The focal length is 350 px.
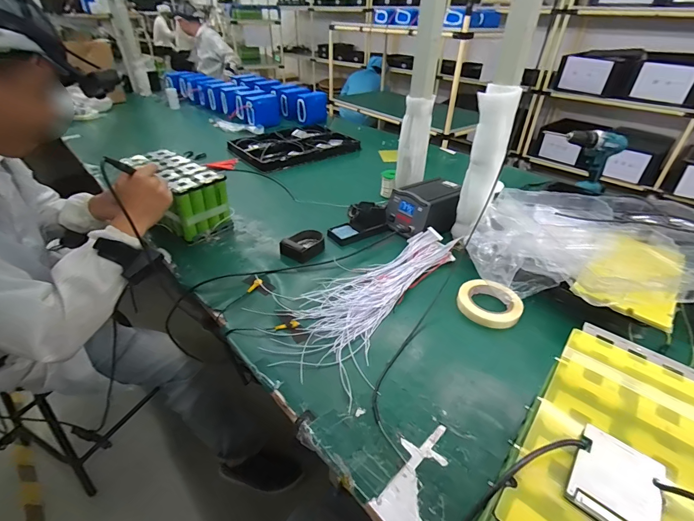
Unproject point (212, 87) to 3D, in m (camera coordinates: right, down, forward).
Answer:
(-0.745, -0.959, 1.922)

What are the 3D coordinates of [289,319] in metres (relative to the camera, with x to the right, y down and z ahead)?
(-0.104, 0.106, 0.623)

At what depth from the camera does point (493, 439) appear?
46.7cm

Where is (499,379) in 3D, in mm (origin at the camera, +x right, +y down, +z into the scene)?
(241, 188, 547)

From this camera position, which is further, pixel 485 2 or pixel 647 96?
pixel 647 96

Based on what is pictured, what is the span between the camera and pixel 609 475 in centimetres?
29.4

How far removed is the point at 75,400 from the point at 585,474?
1.33 meters

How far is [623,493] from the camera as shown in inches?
11.12

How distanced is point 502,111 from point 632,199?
16.67 inches

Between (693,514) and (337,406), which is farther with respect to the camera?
(337,406)

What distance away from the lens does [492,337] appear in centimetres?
62.2

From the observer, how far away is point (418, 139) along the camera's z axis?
2.839ft

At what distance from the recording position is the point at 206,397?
82.6cm

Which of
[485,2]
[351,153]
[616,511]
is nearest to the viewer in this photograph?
[616,511]

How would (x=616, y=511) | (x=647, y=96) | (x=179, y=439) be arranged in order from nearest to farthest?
(x=616, y=511)
(x=179, y=439)
(x=647, y=96)

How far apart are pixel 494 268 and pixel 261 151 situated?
1.01 metres

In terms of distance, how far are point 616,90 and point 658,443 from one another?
265.6 cm

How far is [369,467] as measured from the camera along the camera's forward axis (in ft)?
1.42

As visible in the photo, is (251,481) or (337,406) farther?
(251,481)

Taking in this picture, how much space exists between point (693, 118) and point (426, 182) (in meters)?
2.22

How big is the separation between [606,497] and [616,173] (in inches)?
101.90

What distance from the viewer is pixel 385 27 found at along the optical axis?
6.545 feet

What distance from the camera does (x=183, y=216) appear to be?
0.81 m
